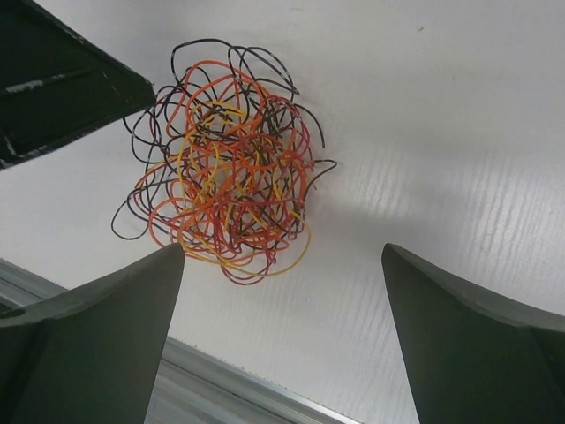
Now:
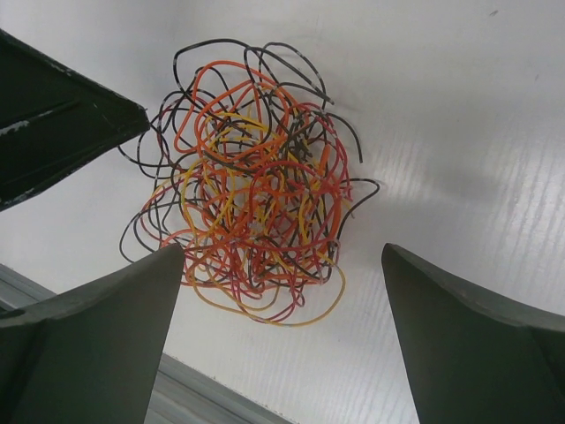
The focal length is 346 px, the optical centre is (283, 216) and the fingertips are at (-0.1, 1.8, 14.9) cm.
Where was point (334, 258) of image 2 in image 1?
[300, 216]
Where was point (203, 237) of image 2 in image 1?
[189, 204]
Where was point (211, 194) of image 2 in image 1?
[195, 173]
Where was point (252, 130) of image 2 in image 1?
[232, 116]
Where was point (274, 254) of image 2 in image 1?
[252, 212]
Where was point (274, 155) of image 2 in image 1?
[251, 133]
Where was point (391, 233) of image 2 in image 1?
[348, 203]
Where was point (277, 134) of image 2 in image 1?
[254, 119]
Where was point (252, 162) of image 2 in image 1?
[232, 140]
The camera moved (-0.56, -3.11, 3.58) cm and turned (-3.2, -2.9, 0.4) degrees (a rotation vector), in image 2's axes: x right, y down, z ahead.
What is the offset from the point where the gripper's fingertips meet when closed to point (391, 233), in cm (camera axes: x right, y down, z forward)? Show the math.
In image 1: (348, 203)
Lens distortion: small
Corrected for the turn = (348, 203) rotated by (3.2, 2.9, -0.4) degrees = (366, 183)
Shift in y = 183 - 233 = -50 px
Pixels from centre = 183 - 216 = -33 px
Depth = (focal length · move down - pixels from centre · move ahead) / shift = (346 · (-3.11) - (-33) · 3.58) / (-50) = (-1076.06 - (-118.14)) / (-50) = -957.92 / (-50) = 19.2 cm
Right of the camera = (x - centre x) · depth / focal length = (391 - 283) · 19.2 / 346 = 6.0 cm
Down from the camera = (y - centre y) · depth / focal length = (233 - 216) · 19.2 / 346 = 0.9 cm
From the fingertips = (right, down, depth) - fingertips = (6.0, 0.9, 19.2) - (-0.1, 1.8, 14.9) = (6.1, -0.9, 4.3) cm
Between the fingers? no
